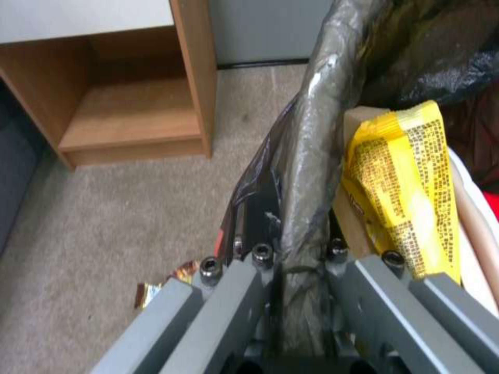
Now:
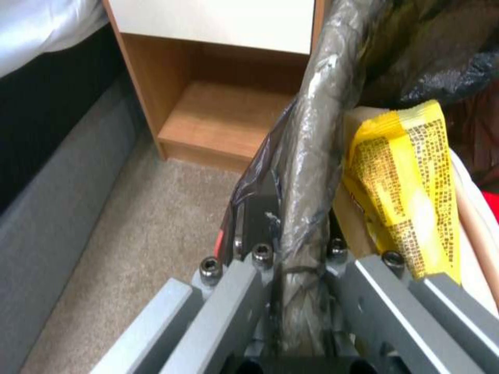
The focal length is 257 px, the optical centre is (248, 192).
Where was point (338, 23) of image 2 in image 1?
moved
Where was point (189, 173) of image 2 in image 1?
[100, 174]
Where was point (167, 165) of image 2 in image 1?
[77, 174]
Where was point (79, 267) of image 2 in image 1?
out of view
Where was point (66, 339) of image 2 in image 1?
out of view
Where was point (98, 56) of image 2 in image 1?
out of view
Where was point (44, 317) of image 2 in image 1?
out of view
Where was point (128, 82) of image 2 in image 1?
[15, 101]
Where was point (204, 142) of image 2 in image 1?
[108, 138]
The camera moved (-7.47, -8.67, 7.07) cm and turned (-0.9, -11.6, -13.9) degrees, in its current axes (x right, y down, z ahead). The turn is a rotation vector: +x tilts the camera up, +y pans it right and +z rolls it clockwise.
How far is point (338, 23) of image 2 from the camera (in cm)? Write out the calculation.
Same point in image 1: it moved, so can't triangulate
Depth ≈ 11.8 cm
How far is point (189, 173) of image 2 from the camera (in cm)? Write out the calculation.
Same point in image 1: (100, 174)
Lens distortion: small
Corrected for the turn = (100, 174) rotated by (0.9, 11.6, 13.9) degrees = (170, 145)
Shift in y = 145 - 173 = -28 px
Pixels from centre = 145 - 192 = -47 px
Depth = (focal length · move down - pixels from centre · move ahead) / shift = (257 · (-8.67) - (-47) · 7.07) / (-28) = (-2228.19 - (-332.29)) / (-28) = -1895.9 / (-28) = 67.7 cm
